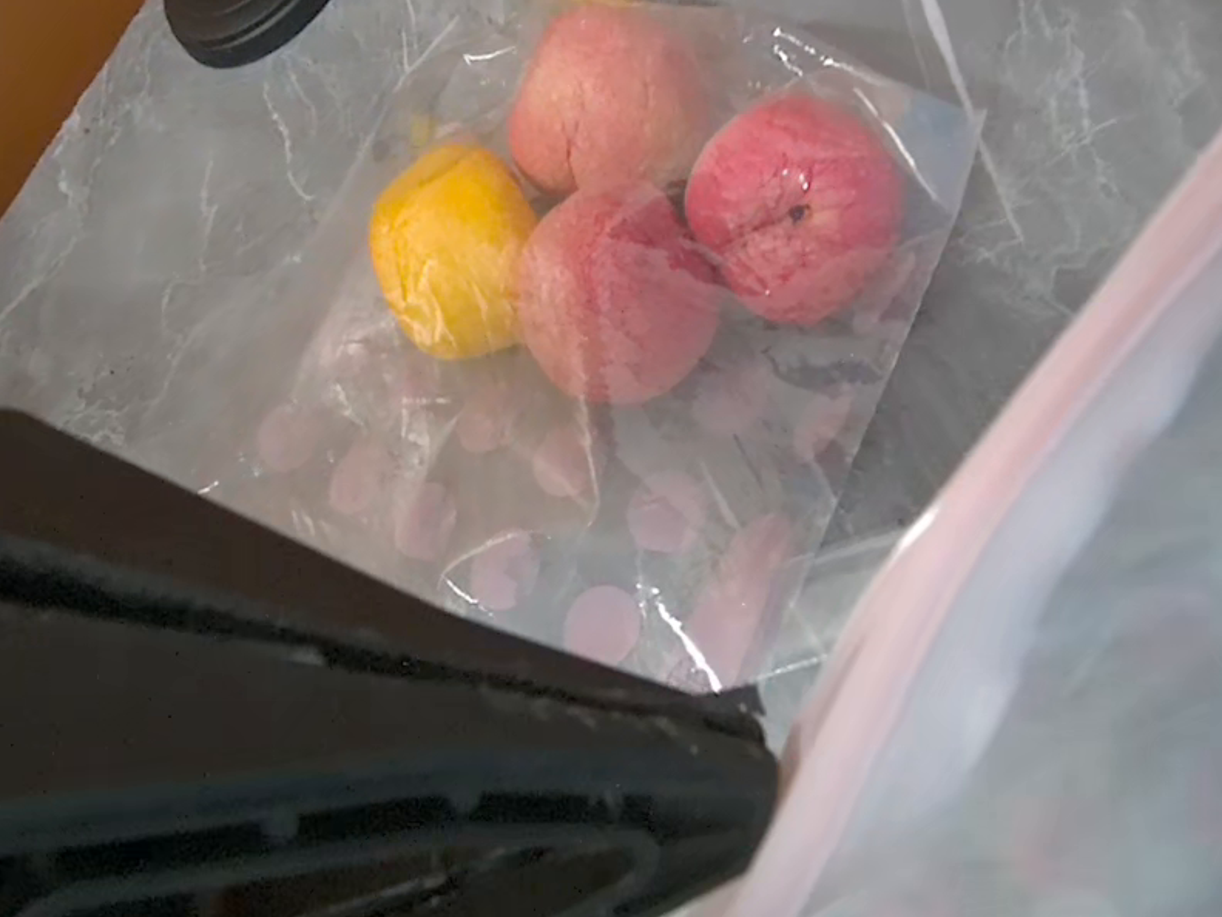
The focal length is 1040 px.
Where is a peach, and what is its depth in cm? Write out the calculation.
Location: (795, 186)
Edges: (722, 129), (870, 277)
Apparent size = √((870 - 722)² + (277 - 129)²) = 209 px
True size ≈ 5.8 cm
Depth = focal length · true size / apparent size = 1040 · 5.8 / 209 = 28.9 cm
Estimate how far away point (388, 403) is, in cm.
39.2
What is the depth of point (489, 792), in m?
0.086
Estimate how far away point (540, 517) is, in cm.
34.9
